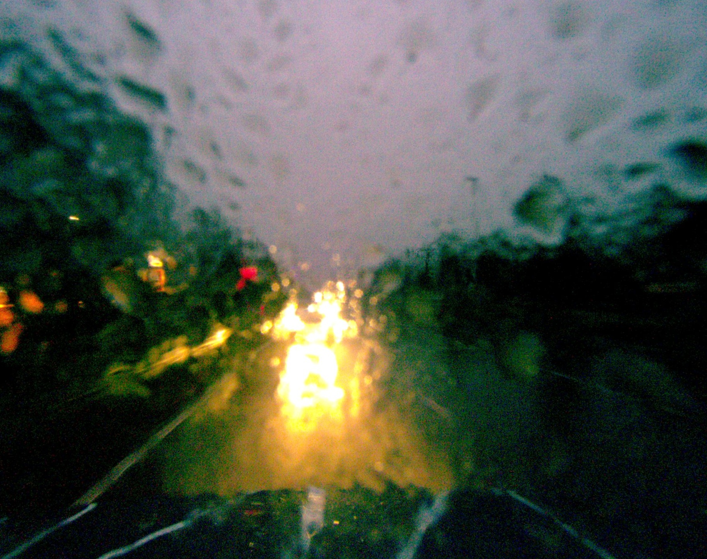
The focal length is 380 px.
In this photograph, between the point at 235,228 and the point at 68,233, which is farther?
the point at 235,228

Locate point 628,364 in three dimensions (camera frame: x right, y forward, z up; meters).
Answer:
(9.11, 13.43, -2.89)

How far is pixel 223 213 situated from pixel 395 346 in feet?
43.5

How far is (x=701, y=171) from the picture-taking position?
33.9 metres

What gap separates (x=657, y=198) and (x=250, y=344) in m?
36.5

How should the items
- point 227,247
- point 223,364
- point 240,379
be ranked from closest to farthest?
point 240,379, point 223,364, point 227,247

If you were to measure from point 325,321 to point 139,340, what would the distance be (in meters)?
20.7

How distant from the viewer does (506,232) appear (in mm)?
81164

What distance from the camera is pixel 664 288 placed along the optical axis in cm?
1321

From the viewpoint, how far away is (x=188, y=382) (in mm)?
7700

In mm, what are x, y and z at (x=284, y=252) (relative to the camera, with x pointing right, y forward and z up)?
(-3323, 17441, 1205)

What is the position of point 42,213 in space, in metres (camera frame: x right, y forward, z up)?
(-4.14, 4.71, 0.88)

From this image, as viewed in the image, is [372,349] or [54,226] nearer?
[54,226]

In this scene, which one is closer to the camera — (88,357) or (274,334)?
(274,334)

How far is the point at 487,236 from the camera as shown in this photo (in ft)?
240

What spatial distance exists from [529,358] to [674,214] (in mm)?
27113

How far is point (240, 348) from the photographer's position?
12845 millimetres

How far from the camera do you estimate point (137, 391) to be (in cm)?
495

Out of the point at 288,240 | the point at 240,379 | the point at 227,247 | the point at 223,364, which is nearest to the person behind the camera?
the point at 240,379

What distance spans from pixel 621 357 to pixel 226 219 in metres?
18.2

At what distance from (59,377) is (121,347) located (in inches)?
361

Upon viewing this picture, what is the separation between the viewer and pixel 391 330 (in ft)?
56.7

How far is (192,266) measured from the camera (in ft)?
62.4
